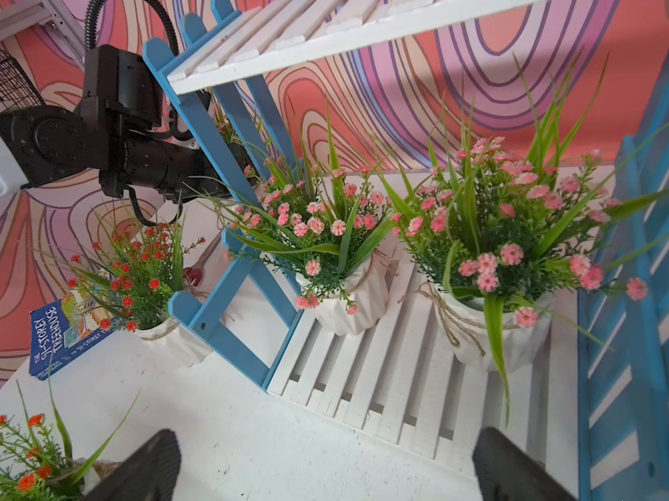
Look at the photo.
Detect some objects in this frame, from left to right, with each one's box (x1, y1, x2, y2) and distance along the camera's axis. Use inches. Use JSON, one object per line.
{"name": "blue book", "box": [29, 292, 112, 380], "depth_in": 21.1}
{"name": "pink flower potted plant", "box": [213, 130, 393, 335], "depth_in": 9.5}

